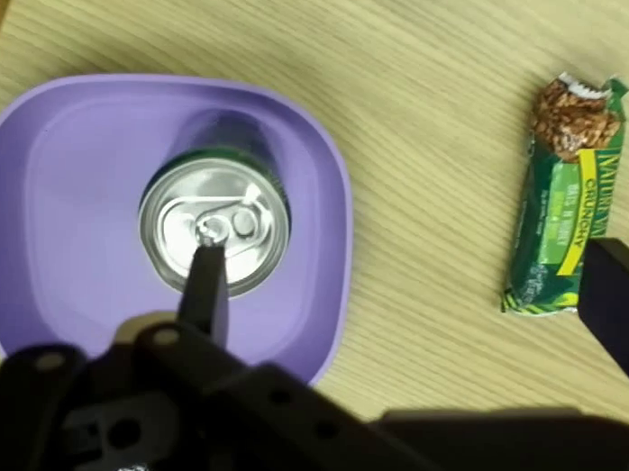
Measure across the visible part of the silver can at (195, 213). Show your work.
Physical size ≈ 5.3 cm
Edges: (139, 232), (280, 186)
Size in the image = √((280 - 139)² + (232 - 186)²) = 148 px
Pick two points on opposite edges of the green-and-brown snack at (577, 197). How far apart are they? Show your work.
Physical size ≈ 4.1 cm
Edges: (524, 189), (611, 203)
Size in the image = √((611 - 524)² + (203 - 189)²) = 88 px
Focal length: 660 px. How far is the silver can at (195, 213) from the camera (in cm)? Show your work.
Depth = focal length · physical size / size in the image = 660 · 5.3 / 148 = 23.6 cm
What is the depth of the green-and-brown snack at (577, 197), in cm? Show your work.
Depth = focal length · physical size / size in the image = 660 · 4.1 / 88 = 30.7 cm
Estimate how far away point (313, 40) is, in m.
0.320
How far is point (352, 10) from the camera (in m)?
0.316
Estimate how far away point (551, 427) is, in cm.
9.4
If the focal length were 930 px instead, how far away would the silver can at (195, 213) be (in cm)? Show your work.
Depth = focal length · physical size / size in the image = 930 · 5.3 / 148 = 33.3 cm
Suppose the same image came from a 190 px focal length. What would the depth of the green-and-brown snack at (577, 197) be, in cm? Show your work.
Depth = focal length · physical size / size in the image = 190 · 4.1 / 88 = 8.9 cm
